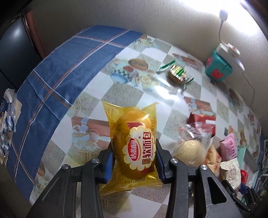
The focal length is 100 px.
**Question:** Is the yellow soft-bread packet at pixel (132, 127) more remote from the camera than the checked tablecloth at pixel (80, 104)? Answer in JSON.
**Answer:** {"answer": false}

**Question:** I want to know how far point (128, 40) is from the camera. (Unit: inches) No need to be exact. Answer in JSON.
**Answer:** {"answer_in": 11}

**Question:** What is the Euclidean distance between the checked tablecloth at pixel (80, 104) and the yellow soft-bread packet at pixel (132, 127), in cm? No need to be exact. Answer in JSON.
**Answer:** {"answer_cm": 14}

